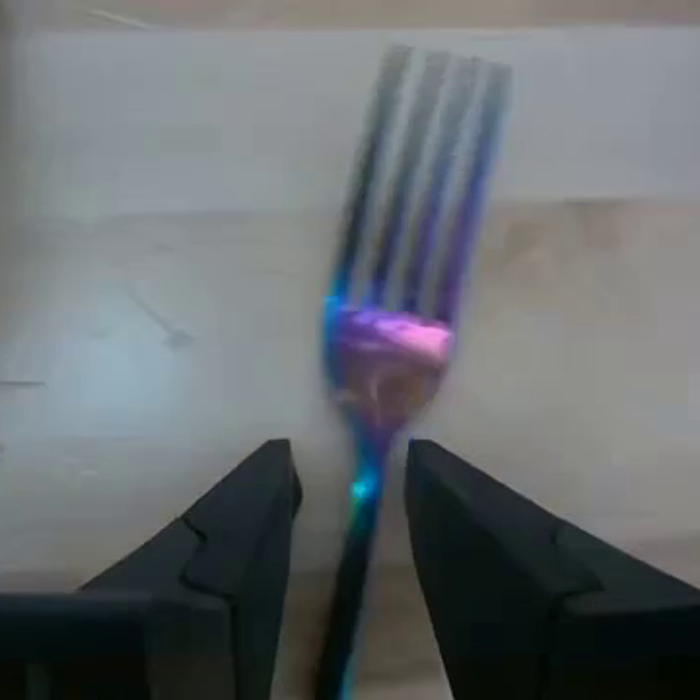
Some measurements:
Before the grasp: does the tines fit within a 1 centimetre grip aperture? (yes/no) no
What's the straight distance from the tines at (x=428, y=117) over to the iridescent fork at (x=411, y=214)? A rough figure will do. 2 centimetres
